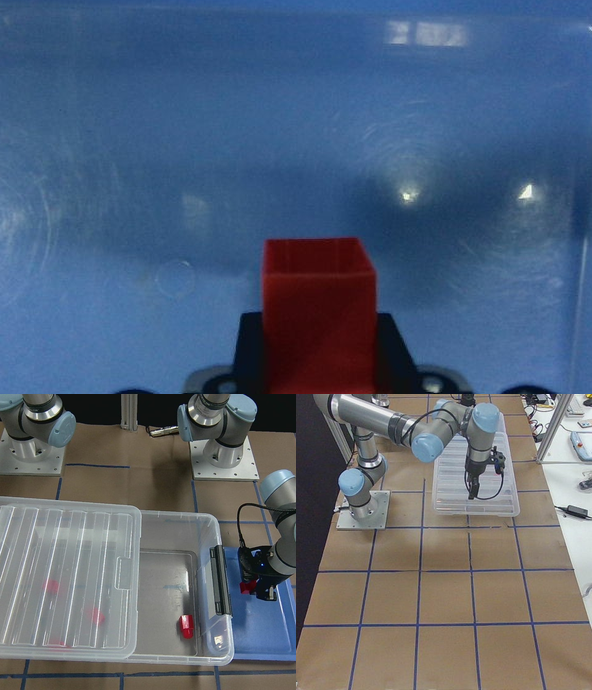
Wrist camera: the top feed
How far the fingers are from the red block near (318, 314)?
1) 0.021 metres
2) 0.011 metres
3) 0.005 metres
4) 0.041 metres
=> 1)
